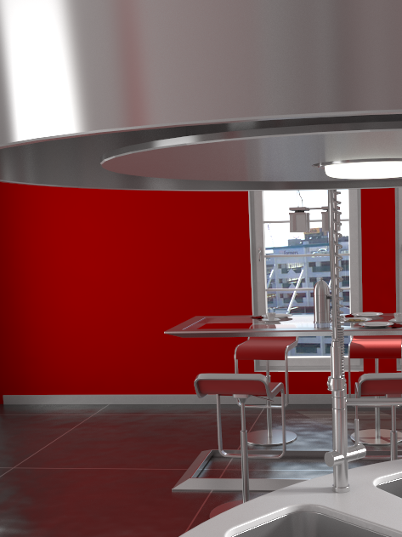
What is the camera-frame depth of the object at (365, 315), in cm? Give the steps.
Opposite edges: (348, 315), (383, 315)
Physical size across the line of sight ≈ 23.8 cm
Size in pixels = 383 - 348 = 35 px
Focal length ≈ 750 px
Distance = focal length * physical size / size in pixels = 750 * 23.8 / 35 = 510.0 cm
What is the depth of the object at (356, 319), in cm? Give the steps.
Opposite edges: (344, 317), (371, 320)
Physical size across the line of sight ≈ 17.3 cm
Size in pixels = sqrt((371 - 344)^2 + (320 - 317)^2) = 27 px
Distance = focal length * physical size / size in pixels = 750 * 17.3 / 27 = 480.6 cm
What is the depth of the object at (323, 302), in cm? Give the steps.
Opposite edges: (322, 278), (322, 325)
Physical size across the line of sight ≈ 30.3 cm
Size in pixels = 325 - 278 = 47 px
Distance = focal length * physical size / size in pixels = 750 * 30.3 / 47 = 483.5 cm
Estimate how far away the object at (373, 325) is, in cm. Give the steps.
Opposite edges: (357, 325), (394, 325)
Physical size across the line of sight ≈ 22.3 cm
Size in pixels = 394 - 357 = 37 px
Distance = focal length * physical size / size in pixels = 750 * 22.3 / 37 = 452.0 cm
